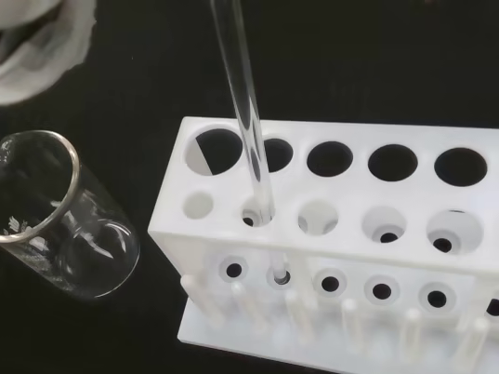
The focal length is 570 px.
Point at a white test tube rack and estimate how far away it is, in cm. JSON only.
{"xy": [427, 248], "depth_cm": 24.0}
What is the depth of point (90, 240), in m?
0.328
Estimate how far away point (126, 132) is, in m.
0.435
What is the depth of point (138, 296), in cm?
36.8
